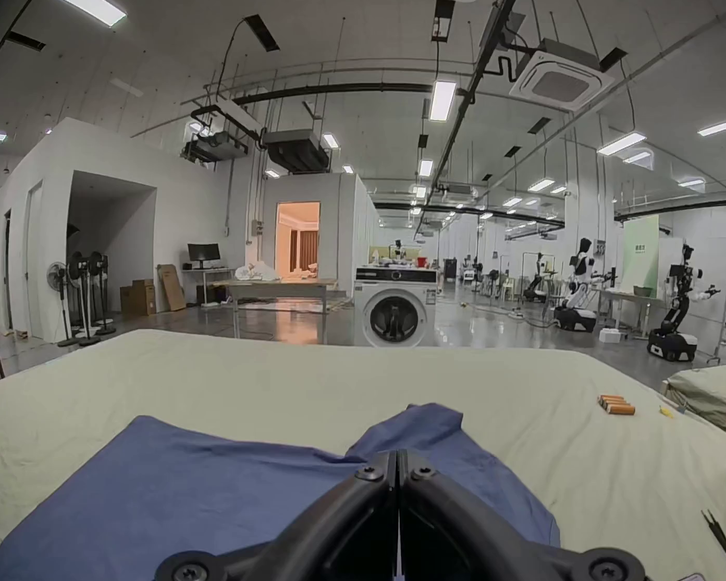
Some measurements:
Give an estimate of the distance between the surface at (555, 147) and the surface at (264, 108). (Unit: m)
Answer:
My estimate is 7.50 metres.
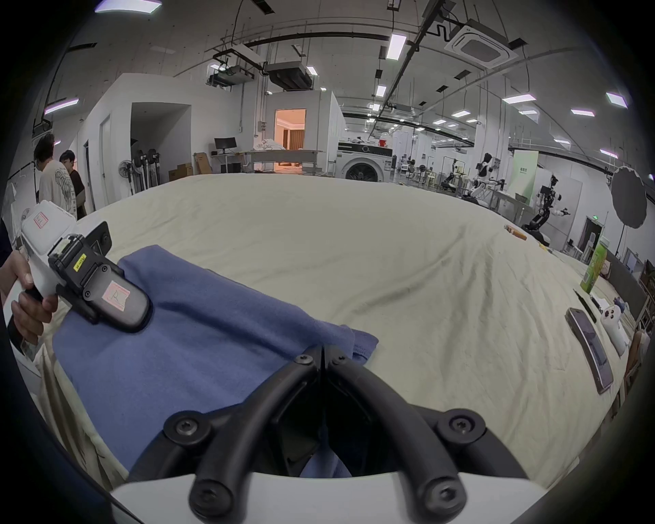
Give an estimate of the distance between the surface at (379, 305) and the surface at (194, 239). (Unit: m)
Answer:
My estimate is 0.28 metres.
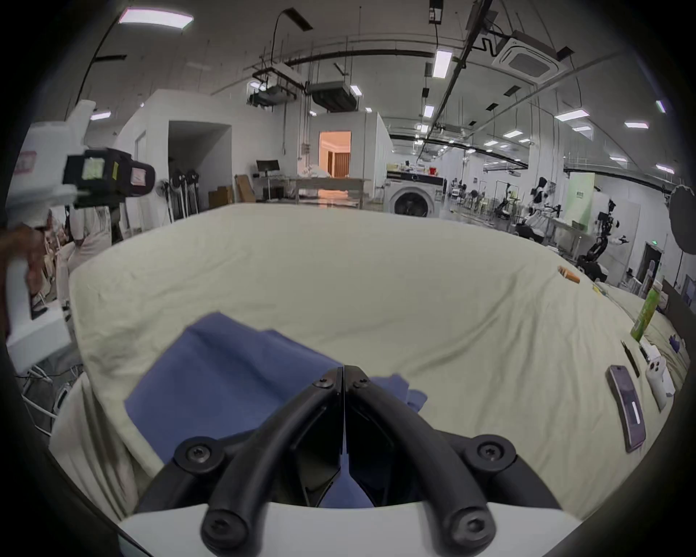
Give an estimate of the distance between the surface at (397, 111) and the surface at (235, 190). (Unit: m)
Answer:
My estimate is 7.09 metres.
